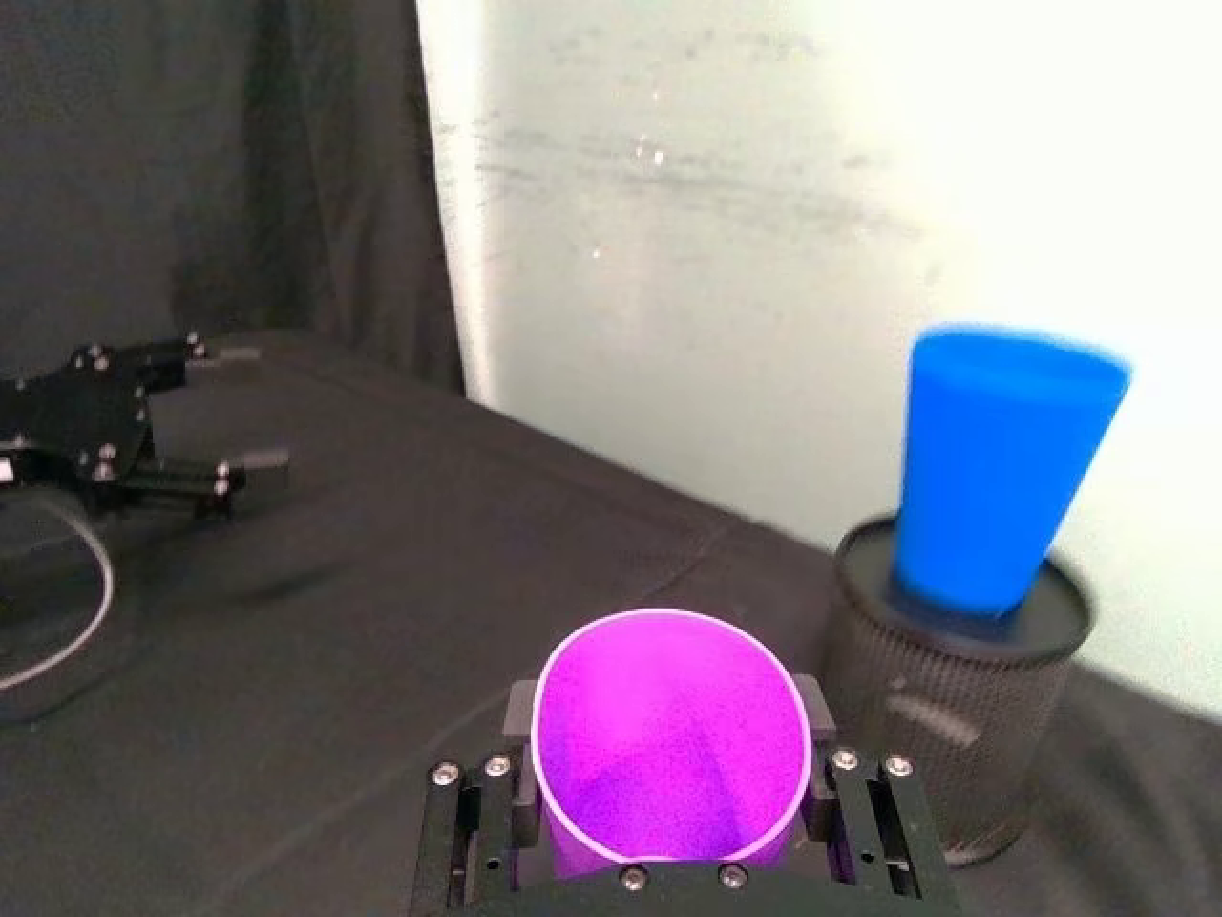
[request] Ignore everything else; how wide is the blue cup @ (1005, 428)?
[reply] roughly 5.2cm
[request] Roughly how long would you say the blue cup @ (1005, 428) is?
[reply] 9.7cm or so.
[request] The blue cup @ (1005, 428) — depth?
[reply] Estimated at 21.4cm.
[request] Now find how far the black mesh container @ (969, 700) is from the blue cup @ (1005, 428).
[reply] About 8.7cm, straight-line.
